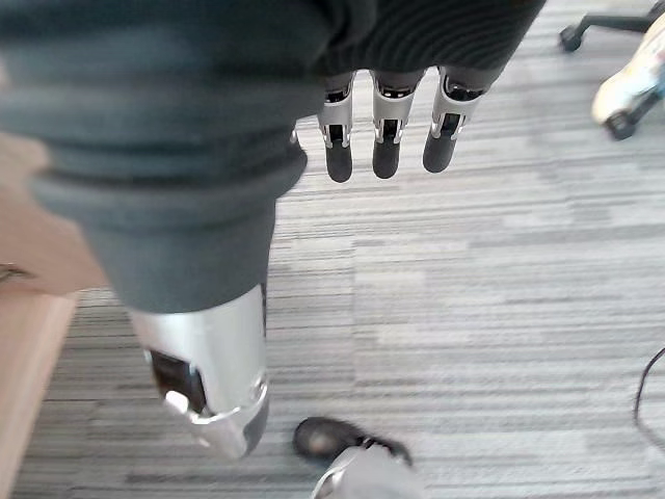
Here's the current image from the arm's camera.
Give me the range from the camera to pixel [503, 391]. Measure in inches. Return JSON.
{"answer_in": 19.8}
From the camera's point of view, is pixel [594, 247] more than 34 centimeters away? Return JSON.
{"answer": true}
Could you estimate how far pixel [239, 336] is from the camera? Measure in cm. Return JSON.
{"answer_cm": 6.3}
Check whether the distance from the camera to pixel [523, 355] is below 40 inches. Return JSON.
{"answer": true}
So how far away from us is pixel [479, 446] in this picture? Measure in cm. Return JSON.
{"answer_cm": 47.5}
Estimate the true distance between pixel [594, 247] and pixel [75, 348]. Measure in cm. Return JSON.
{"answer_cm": 92.3}
